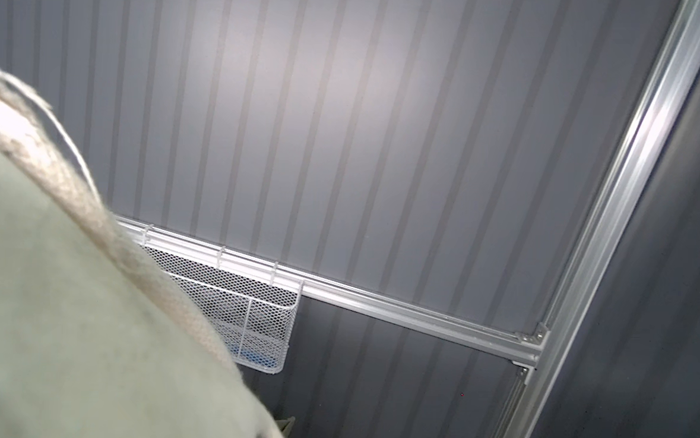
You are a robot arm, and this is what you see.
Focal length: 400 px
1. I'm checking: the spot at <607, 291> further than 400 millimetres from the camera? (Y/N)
Y
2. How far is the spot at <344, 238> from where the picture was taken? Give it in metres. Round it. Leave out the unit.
0.67
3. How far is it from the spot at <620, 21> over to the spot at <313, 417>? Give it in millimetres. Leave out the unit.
722
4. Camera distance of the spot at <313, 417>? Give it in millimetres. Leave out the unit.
744
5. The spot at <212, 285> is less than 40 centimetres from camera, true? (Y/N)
N
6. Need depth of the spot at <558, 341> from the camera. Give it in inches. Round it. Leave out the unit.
27
